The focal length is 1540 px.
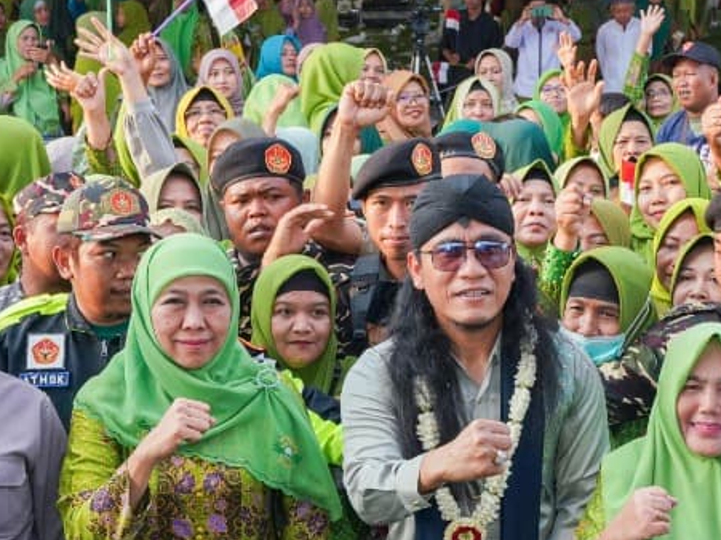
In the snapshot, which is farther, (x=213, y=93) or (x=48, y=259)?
(x=213, y=93)

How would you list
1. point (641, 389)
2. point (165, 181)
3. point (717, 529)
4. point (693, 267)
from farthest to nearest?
point (165, 181)
point (693, 267)
point (641, 389)
point (717, 529)

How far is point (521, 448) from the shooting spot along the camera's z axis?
2.76m

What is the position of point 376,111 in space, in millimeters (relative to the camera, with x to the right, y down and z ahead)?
(51, -488, 4798)

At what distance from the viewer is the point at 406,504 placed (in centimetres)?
261

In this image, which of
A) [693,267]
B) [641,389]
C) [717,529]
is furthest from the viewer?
[693,267]

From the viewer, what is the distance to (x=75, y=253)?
3480mm

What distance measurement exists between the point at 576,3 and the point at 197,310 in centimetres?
1360

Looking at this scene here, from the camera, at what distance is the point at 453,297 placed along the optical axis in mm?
2762

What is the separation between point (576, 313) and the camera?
381 centimetres

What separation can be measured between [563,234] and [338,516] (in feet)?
6.64

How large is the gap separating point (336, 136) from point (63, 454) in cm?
171

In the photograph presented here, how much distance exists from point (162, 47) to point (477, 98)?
150 centimetres

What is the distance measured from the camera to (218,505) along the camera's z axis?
2853 millimetres

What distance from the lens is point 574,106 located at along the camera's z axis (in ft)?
22.3

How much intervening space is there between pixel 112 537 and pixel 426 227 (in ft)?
2.57

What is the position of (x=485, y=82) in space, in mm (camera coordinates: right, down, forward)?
(570, -852, 7082)

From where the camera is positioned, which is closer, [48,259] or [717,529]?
[717,529]

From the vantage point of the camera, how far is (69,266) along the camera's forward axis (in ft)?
11.6

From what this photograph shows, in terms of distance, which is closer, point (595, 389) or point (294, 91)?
point (595, 389)

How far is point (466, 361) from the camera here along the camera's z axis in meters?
2.84

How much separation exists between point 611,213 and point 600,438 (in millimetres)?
2137

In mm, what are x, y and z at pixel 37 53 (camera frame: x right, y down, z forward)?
(-1904, -1272, 9273)
